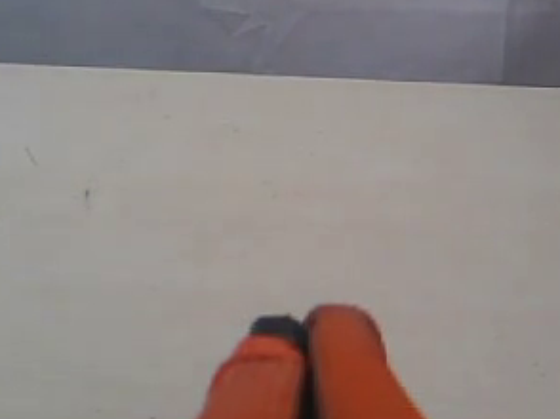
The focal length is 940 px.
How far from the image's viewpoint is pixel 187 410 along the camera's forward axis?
40.2 centimetres

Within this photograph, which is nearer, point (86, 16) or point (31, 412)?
point (31, 412)

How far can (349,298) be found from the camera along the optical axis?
47.4 cm

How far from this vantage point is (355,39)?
32.22 inches

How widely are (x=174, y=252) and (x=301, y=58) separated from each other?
0.373m

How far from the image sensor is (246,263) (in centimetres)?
49.5

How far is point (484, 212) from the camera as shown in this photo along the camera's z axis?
552 mm

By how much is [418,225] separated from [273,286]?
0.339 ft

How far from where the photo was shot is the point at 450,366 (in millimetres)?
433

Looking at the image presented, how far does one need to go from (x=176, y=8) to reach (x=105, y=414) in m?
0.481

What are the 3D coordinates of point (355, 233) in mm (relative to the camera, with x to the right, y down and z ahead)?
(42, 13, 525)

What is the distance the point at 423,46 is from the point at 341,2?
3.34 inches

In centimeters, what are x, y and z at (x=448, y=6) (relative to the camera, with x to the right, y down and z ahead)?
(14.6, -17.6, 80.0)

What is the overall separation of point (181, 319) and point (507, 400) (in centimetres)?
15.4

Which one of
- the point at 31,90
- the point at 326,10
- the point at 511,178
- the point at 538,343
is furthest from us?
the point at 326,10

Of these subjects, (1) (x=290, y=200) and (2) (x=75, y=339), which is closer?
(2) (x=75, y=339)

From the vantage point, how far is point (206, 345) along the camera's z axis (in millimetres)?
438

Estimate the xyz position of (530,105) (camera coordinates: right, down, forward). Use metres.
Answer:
(0.185, -0.077, 0.685)

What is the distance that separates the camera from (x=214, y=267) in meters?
0.490

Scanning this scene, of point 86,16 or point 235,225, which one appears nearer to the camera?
point 235,225

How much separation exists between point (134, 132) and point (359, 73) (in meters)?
0.287

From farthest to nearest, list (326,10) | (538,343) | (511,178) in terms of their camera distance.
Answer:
(326,10), (511,178), (538,343)

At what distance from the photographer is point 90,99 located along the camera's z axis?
65.3 cm
